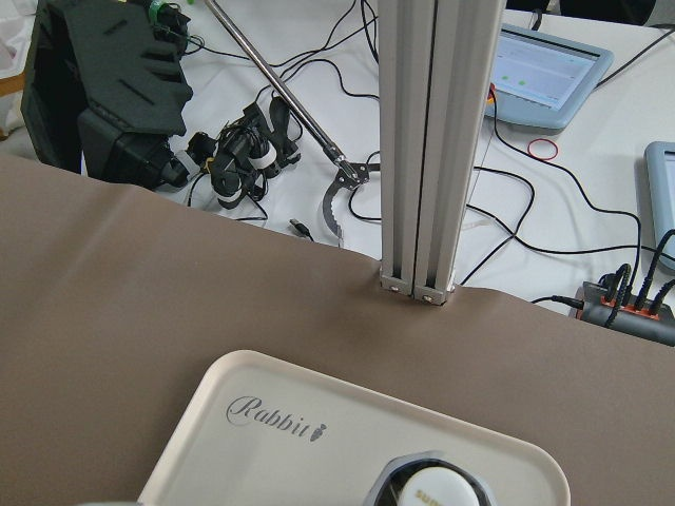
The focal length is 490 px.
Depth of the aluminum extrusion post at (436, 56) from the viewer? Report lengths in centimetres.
26.2 cm.

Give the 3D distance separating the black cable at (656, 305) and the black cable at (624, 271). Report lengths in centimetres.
6.6 cm.

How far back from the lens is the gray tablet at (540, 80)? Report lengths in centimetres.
76.0 cm.

